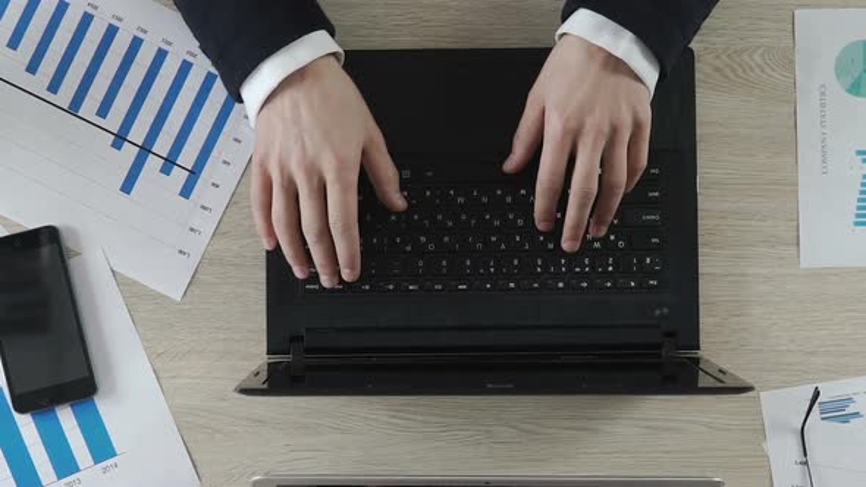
The black laptop @ 493,255 — how wide is it in reality, in inches? Leave out the unit.
13.4
What's the z-distance of the white shirt cuff @ 285,68 from the camera, in inches? Leave out the unit.
33.2
how long the laptop keyboard is, in inches? Leave out the unit.
11.4
Tell me the distance between the camera and the laptop keyboard. Give it in inches. Leave out the unit.
36.3
